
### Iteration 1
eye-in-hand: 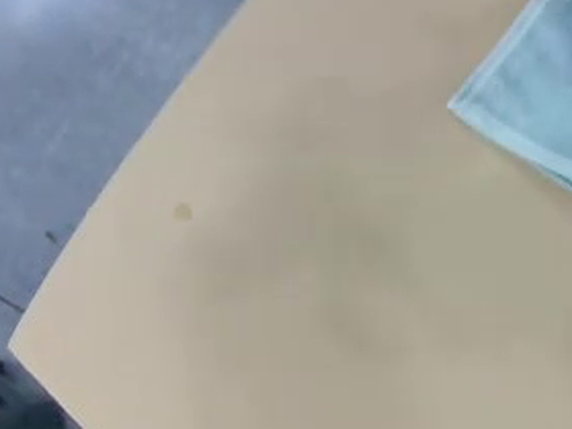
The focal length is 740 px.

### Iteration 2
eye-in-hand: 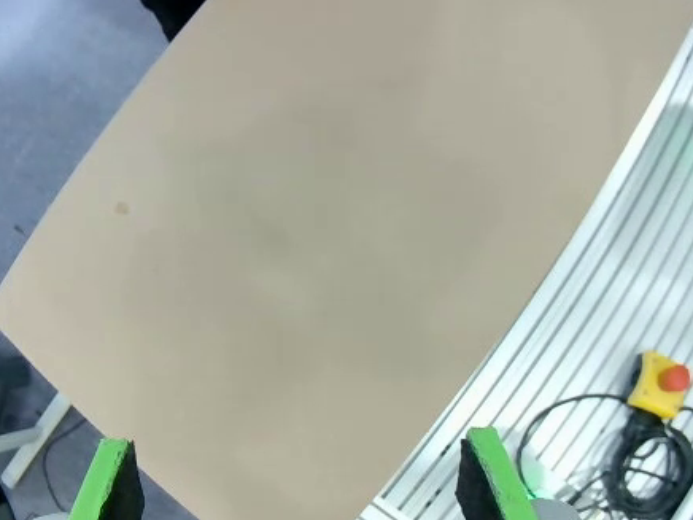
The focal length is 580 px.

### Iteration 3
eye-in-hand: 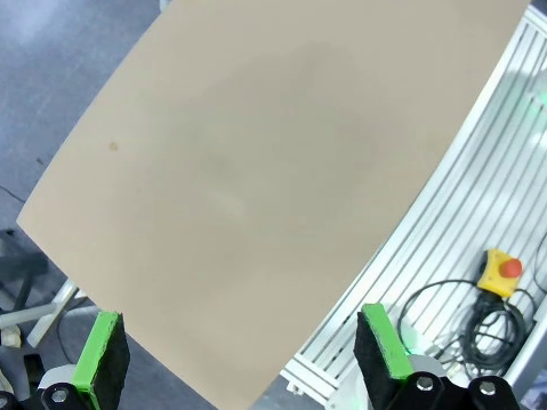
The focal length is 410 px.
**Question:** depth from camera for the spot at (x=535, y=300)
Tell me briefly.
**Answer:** About 30.3 inches from the camera.

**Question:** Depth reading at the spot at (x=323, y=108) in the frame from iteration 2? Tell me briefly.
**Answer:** Maybe 29.0 inches.

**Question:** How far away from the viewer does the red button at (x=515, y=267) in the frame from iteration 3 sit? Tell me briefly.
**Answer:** Somewhere near 27.1 inches.

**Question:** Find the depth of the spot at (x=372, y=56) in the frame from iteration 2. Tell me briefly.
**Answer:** Estimated at 29.1 inches.

